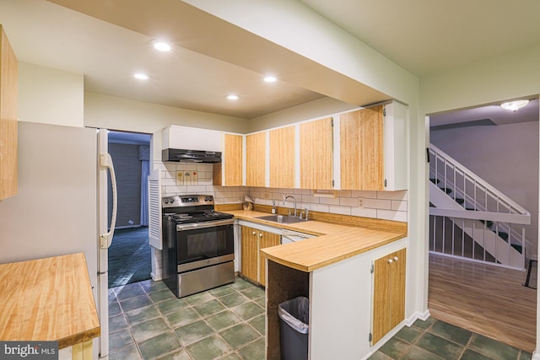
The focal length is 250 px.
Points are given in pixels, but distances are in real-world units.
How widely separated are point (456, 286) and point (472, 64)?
274cm

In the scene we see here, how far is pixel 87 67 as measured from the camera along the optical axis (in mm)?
2291

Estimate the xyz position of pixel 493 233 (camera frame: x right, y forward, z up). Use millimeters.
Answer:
(3846, 4355, -916)

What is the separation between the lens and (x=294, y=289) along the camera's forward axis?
199 centimetres

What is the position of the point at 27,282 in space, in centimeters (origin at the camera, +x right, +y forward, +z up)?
(-123, 128, -52)

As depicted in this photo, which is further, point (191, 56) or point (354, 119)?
point (354, 119)

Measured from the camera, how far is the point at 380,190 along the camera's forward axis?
242cm

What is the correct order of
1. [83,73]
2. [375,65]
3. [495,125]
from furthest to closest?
[495,125], [83,73], [375,65]

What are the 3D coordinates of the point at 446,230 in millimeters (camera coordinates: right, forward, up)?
(3727, 5328, -1067)

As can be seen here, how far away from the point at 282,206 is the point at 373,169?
1671mm

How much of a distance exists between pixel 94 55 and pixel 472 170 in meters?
6.59

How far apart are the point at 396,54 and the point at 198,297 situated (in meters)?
3.25

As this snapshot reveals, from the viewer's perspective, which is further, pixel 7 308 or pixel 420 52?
pixel 420 52

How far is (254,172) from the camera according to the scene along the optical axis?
374 cm

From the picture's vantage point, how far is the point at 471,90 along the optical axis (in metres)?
2.22

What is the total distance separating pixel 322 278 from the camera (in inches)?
62.9

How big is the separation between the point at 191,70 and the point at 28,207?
1.65 m

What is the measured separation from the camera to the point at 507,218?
13.3 ft

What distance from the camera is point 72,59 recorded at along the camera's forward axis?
2148mm

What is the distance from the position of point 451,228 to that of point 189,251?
5.23m

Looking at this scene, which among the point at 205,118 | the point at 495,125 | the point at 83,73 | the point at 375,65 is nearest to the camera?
the point at 375,65

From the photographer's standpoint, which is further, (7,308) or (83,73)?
(83,73)

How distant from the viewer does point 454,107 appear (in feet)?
7.60
